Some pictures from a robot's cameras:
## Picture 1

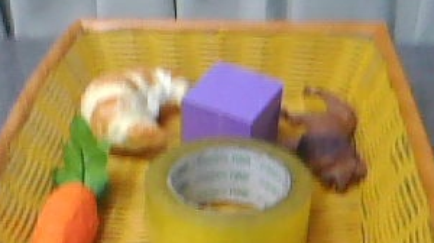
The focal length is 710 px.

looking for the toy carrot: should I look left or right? left
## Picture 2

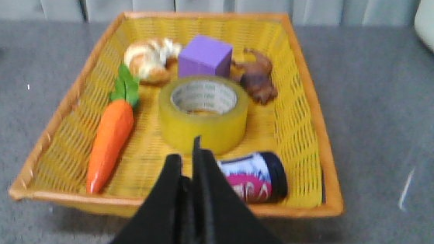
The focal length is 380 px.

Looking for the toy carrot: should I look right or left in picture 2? left
